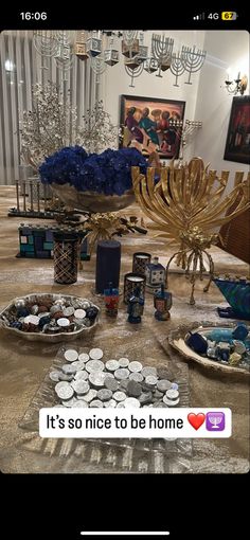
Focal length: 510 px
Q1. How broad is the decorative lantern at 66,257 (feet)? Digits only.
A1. 0.2

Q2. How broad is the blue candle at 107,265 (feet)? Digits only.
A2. 0.2

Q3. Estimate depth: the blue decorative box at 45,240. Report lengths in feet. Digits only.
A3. 5.8

